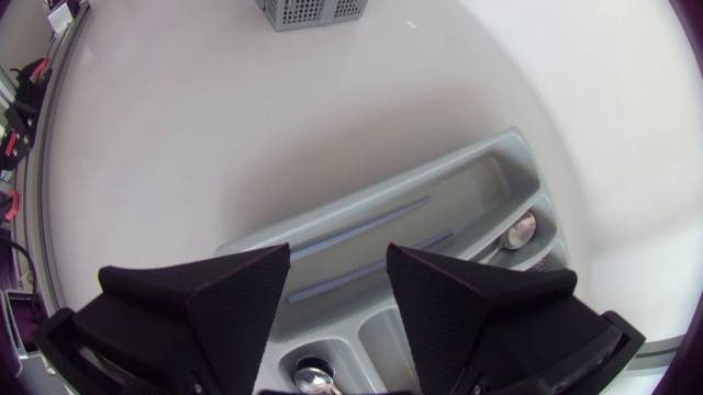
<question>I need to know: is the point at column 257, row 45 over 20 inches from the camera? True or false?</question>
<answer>false</answer>
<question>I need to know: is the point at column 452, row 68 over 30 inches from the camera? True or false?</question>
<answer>false</answer>
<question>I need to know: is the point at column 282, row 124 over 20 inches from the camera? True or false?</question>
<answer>false</answer>
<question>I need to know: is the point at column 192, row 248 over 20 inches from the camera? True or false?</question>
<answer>false</answer>
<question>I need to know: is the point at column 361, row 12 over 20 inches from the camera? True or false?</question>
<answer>false</answer>
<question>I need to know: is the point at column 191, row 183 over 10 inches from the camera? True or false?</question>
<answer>false</answer>
